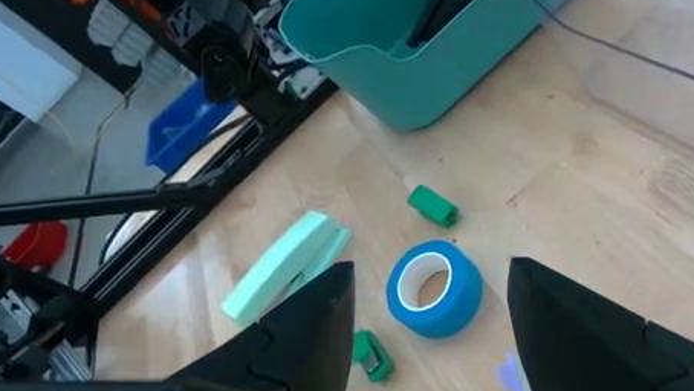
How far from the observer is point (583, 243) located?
0.979ft

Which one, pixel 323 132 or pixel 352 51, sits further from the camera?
pixel 323 132

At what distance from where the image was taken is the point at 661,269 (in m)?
0.261

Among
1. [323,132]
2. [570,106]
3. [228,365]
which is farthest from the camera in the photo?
[323,132]

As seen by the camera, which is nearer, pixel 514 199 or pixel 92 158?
pixel 514 199

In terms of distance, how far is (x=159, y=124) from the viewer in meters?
2.591

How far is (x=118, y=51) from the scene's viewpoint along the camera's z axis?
8.348 feet

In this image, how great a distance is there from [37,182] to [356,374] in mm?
4802

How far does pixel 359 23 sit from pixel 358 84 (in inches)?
6.55

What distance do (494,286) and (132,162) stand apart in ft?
10.783

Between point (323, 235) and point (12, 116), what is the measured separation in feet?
17.805

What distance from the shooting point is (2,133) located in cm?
485.7

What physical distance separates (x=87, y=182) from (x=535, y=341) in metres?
3.926

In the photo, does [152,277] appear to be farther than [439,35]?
Yes

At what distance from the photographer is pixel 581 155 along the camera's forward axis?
33.4 cm

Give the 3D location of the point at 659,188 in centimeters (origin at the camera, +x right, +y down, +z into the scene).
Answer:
(18.9, -0.4, 28.5)

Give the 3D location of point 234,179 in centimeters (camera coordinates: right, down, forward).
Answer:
(-13.7, -2.0, 62.4)

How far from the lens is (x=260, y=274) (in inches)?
16.13

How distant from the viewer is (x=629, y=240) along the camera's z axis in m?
0.281

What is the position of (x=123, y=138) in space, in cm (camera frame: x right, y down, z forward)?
(-160.1, -41.3, 368.2)

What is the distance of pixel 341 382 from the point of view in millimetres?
90

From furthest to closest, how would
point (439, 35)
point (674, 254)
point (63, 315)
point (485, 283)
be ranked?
point (63, 315), point (439, 35), point (485, 283), point (674, 254)

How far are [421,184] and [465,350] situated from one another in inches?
6.13
